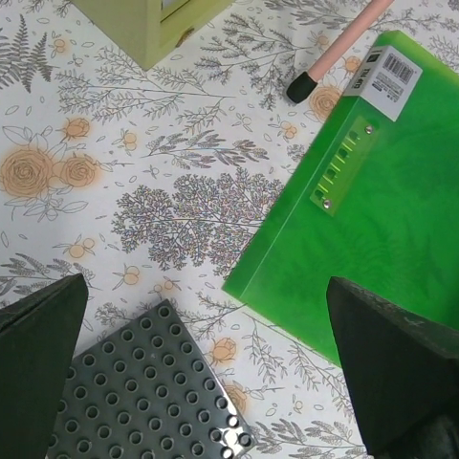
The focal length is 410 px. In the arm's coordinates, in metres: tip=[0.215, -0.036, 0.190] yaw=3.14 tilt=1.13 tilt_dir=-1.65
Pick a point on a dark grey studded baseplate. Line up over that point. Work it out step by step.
Dark grey studded baseplate: pixel (145, 408)
Spot straight below the gripper: (172, 314)
Error right in the image ≈ -0.018 m
Error up in the image ≈ -0.067 m
Image right, in the arm's axes = (cos(yaw), sin(yaw)) = (cos(3.14), sin(3.14)) = (-1.000, 0.002)
Image up, in the arm's axes = (-sin(yaw), cos(yaw)) = (-0.002, -1.000)
Move = error right * image right + error up * image up = -0.018 * (-1.000, 0.002) + (-0.067) * (-0.002, -1.000) = (0.018, 0.067) m
New position = tip + move = (0.215, -0.036) + (0.018, 0.067) = (0.233, 0.031) m
Length of the move = sqrt(0.018^2 + 0.067^2) = 0.069 m
Lined up to begin with (within 0.02 m)? 0.069 >= 0.02, so no
